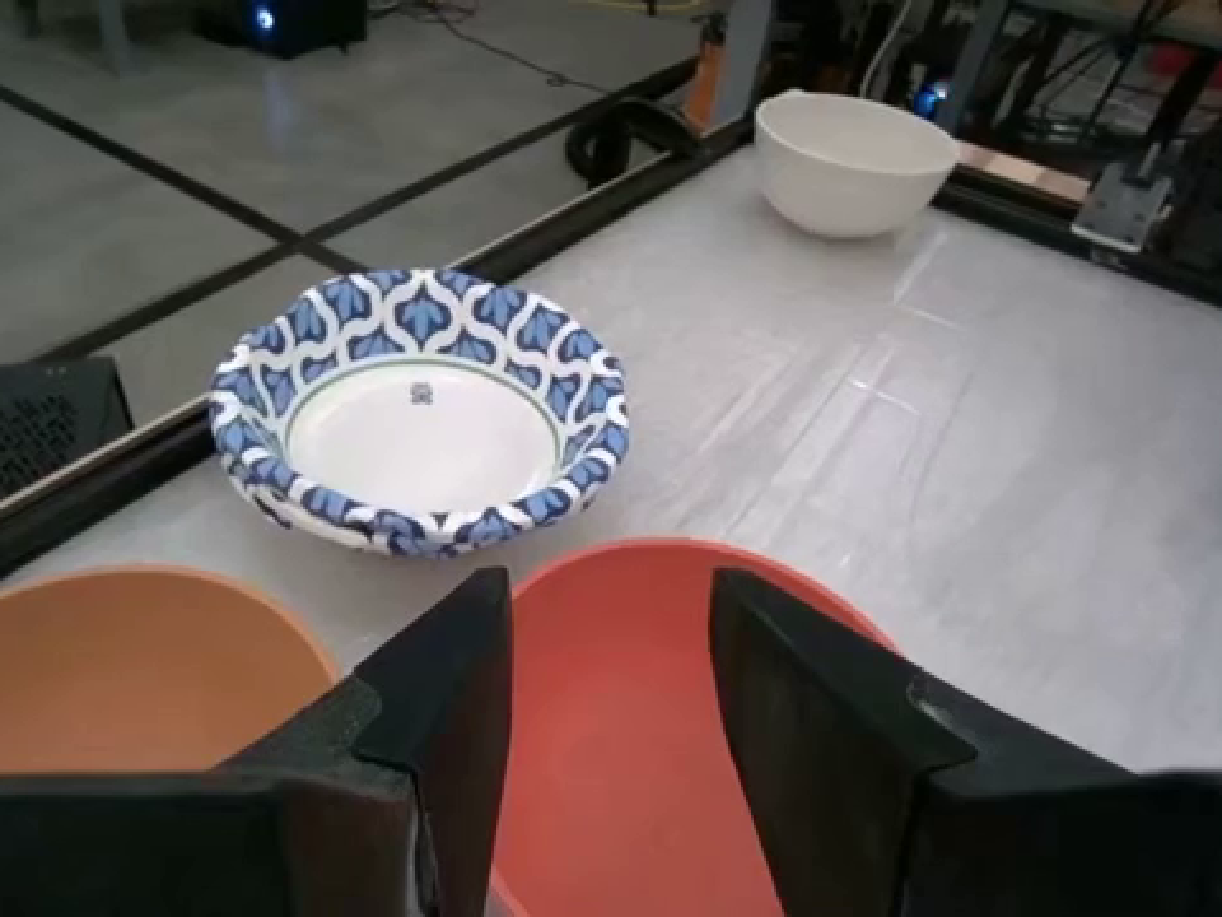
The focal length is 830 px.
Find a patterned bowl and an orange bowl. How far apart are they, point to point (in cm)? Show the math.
Patterned bowl: pixel (421, 406), depth ≈ 41.6 cm
Orange bowl: pixel (115, 671), depth ≈ 26.3 cm
Offset across the image ≈ 12.3 cm
Depth offset = 41.6 - 26.3 = 15.3 cm
Total distance = √(offset across the image² + depth offset²) = √(12.3² + 15.3²) = 19.6 cm
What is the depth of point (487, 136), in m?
2.536
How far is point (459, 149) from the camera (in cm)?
245.3
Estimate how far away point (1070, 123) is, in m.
2.479
